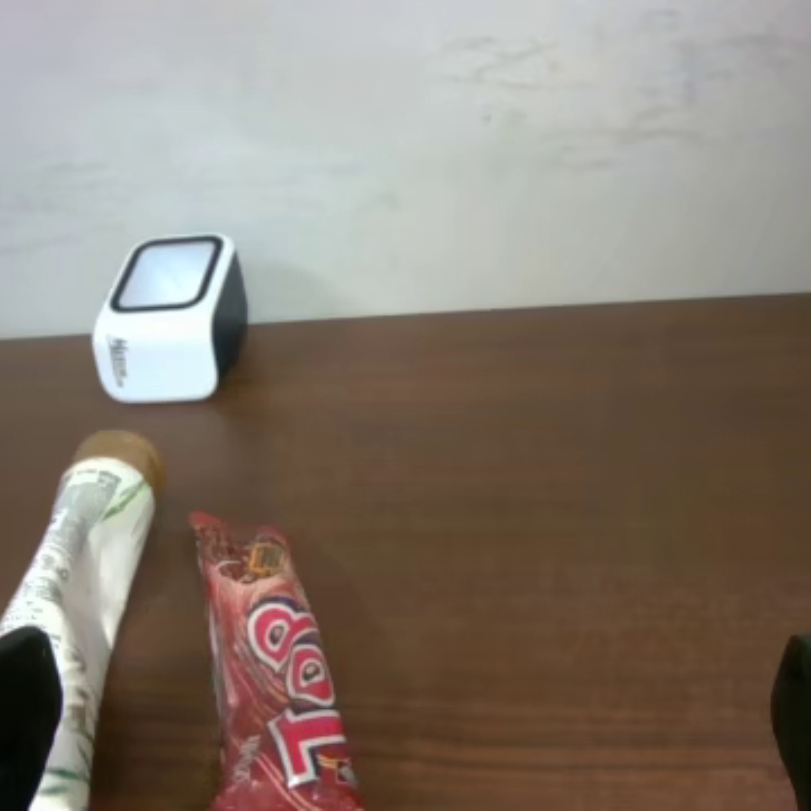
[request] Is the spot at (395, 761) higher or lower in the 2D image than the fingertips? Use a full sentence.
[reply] The spot at (395, 761) is lower in the 2D image.
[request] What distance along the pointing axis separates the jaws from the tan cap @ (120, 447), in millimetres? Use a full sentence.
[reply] For the fingertips to be even with the tan cap @ (120, 447), the arm must advance 262 millimetres.
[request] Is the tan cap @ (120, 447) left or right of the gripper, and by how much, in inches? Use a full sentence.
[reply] Lining my fingers up with the tan cap @ (120, 447) takes a sideways move of 6.0 inches to the left.
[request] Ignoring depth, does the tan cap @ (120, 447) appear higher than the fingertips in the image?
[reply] Yes.
